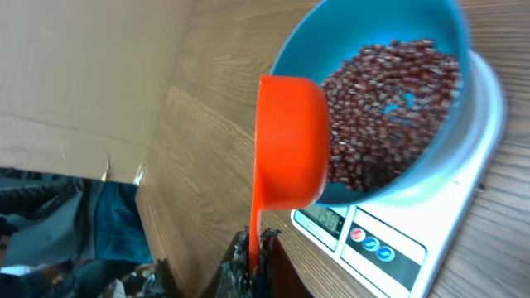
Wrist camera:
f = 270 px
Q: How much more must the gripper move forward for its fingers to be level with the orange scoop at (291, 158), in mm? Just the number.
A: 18
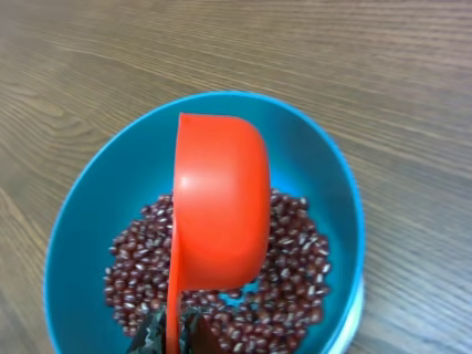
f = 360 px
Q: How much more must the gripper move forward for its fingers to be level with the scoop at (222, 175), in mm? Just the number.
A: 24
